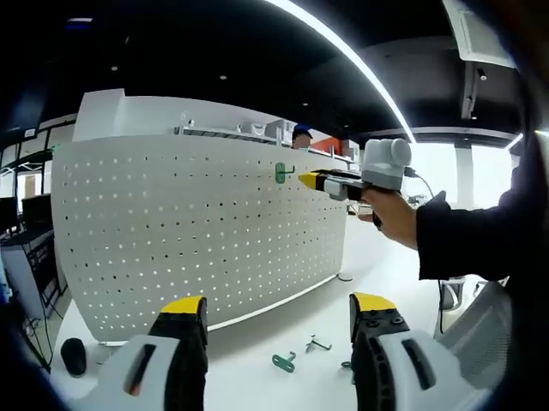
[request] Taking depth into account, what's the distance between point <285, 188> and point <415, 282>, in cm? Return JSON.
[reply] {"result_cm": 52.7}
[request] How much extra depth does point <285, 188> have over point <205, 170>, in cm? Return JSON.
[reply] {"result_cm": 10.7}
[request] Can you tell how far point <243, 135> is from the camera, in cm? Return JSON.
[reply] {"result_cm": 246.1}
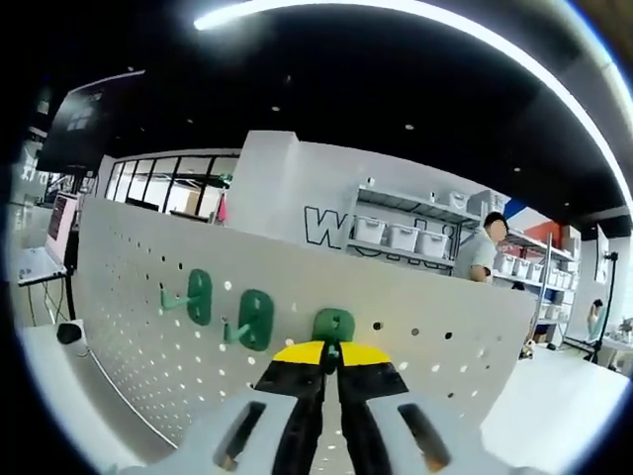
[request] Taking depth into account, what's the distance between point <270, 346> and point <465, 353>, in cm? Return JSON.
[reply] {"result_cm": 13.9}
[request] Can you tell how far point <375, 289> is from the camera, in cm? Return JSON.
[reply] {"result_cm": 12.1}
